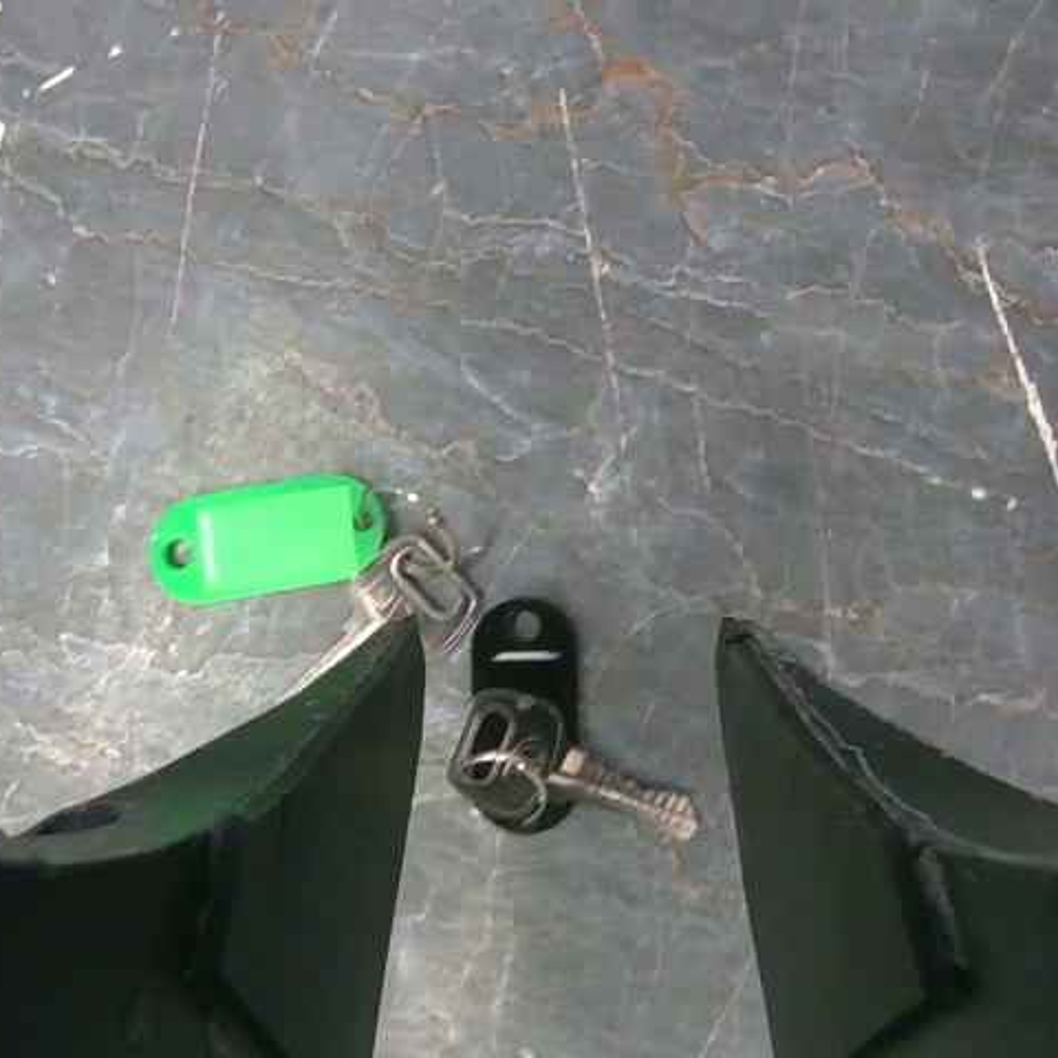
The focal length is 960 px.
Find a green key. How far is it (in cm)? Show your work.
Location: (270, 538)
Endpoints: (153, 557), (386, 518)
Apparent span = √((386 − 153)² + (557 − 518)²) = 236 px
Actual span ≈ 4.8 cm
Distance = focal length × actual span ÷ apparent span = 960 × 4.8 ÷ 236 = 19.5 cm
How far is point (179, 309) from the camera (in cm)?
19.3
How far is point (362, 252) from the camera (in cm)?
19.2
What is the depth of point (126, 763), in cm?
19.8
